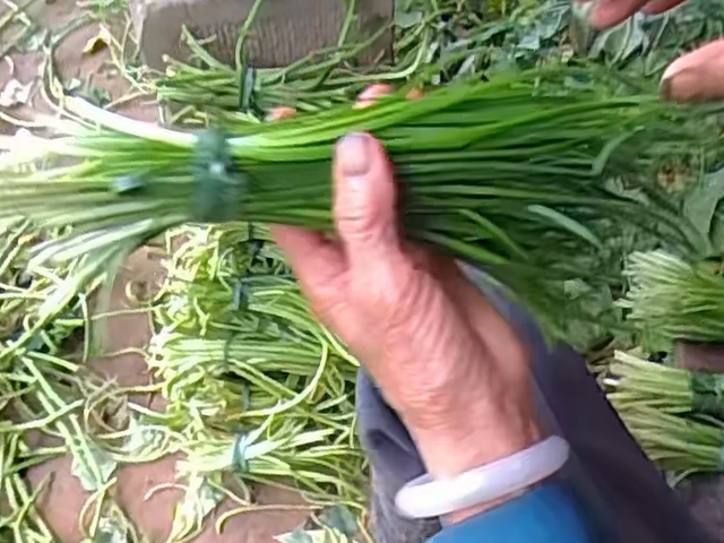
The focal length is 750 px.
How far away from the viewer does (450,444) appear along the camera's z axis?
0.872 ft

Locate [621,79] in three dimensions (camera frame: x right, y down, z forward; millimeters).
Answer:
(368, -272, 1052)

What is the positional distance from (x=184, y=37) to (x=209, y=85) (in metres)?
0.047

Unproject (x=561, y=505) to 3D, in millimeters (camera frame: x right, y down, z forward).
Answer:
(73, 86, 272)

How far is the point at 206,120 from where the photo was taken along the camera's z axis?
2.359 ft

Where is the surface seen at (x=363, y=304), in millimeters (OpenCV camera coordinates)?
(1, 12, 262)

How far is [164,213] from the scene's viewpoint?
26.5 cm

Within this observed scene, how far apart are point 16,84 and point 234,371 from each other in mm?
757

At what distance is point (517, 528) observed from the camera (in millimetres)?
264

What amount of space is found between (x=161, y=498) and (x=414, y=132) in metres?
0.673

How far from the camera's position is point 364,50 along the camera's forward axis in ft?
2.449

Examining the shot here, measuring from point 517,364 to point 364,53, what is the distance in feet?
1.755

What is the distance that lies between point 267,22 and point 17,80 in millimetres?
717

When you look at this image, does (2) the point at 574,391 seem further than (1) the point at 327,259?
Yes

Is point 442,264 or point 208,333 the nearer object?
point 442,264

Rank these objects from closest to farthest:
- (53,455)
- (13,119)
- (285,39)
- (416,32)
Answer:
(285,39), (53,455), (13,119), (416,32)

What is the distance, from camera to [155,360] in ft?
2.599

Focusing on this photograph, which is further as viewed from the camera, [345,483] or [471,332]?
[345,483]

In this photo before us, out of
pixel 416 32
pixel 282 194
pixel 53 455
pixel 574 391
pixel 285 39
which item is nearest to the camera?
pixel 282 194

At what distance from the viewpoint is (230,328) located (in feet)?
2.597

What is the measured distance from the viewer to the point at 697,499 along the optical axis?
0.542 metres

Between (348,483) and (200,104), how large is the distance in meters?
0.420

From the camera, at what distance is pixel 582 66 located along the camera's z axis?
1153 millimetres
